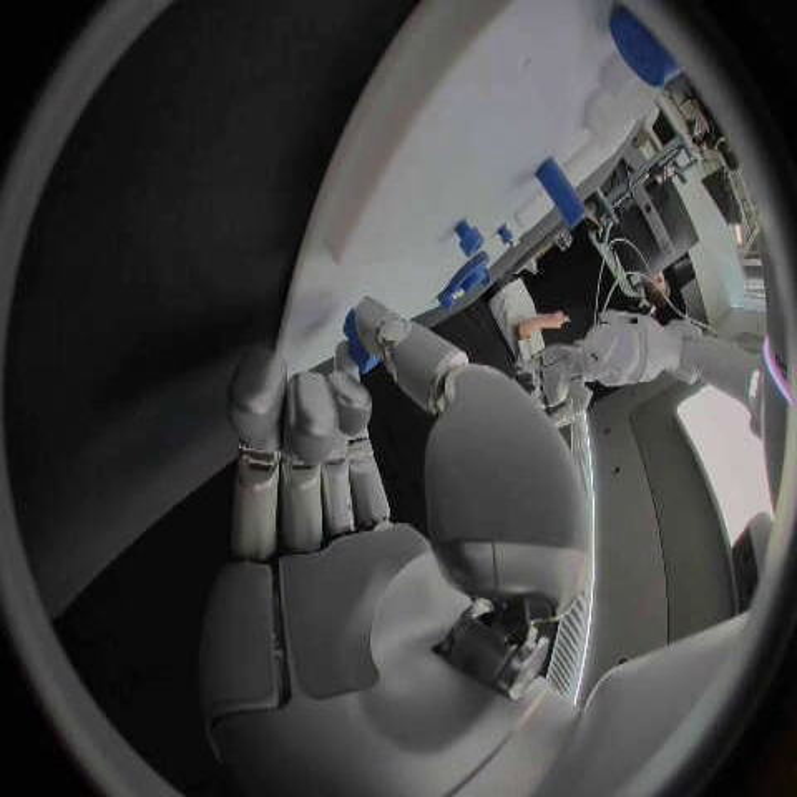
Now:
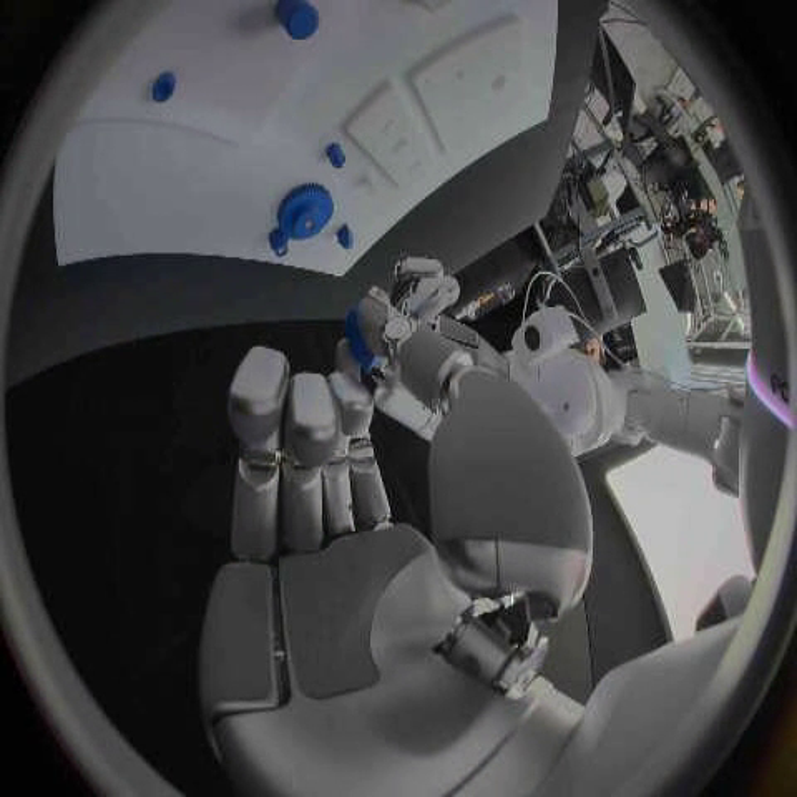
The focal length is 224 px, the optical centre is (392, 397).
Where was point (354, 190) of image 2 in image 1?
[499, 243]
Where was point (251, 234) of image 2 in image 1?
[429, 298]
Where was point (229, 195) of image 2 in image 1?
[432, 280]
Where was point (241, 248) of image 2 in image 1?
[418, 309]
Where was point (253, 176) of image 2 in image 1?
[452, 264]
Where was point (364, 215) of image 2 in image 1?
[496, 253]
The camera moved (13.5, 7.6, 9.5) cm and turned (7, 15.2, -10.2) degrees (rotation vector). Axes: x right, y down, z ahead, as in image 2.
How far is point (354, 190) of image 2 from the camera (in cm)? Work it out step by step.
Same point in image 1: (499, 243)
Lens distortion: too large to triangulate
Depth by eye ≈ 20.7 cm
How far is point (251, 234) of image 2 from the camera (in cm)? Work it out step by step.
Same point in image 1: (429, 298)
Lens distortion: too large to triangulate
Depth by eye ≈ 18.5 cm
